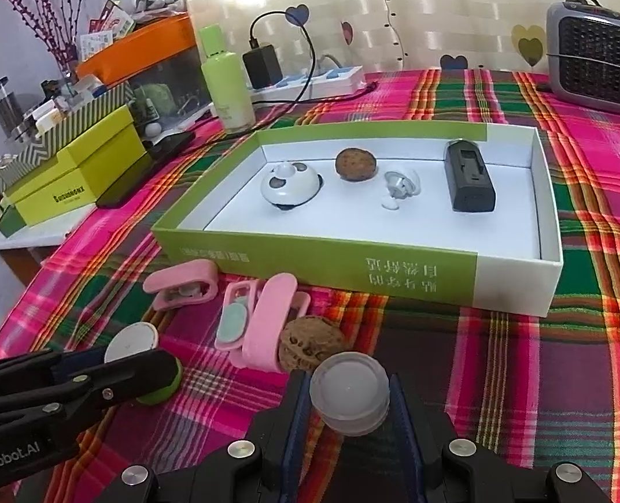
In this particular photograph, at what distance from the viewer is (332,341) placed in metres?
0.14

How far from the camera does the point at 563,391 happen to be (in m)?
0.11

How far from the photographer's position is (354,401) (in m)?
0.11

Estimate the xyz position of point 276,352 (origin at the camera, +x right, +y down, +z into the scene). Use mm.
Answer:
(-15, 42, 146)

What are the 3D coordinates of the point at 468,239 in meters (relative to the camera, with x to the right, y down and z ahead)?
(0.089, -0.008, 0.188)

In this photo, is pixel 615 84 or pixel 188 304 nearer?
pixel 188 304

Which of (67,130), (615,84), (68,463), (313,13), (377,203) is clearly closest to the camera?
(68,463)

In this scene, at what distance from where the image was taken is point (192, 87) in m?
0.64

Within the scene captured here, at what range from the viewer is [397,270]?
6.18 inches

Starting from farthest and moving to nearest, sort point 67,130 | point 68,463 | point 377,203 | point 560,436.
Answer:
point 67,130, point 377,203, point 68,463, point 560,436

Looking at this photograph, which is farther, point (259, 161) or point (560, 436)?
point (259, 161)

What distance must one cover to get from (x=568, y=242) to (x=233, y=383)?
19.9 centimetres

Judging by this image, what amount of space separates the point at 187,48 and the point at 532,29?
59.9 cm

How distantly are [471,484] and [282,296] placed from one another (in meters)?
0.12

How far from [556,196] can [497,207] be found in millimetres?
50

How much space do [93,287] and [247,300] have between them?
0.19 m

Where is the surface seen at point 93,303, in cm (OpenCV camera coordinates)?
(-18.0, 3.7, 25.4)

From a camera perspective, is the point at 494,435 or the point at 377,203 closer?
the point at 494,435

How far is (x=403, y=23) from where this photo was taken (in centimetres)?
48.1

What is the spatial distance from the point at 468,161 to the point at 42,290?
1.390ft

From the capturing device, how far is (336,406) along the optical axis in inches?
4.24

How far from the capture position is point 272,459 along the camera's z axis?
0.07 metres

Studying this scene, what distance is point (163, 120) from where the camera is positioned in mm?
624
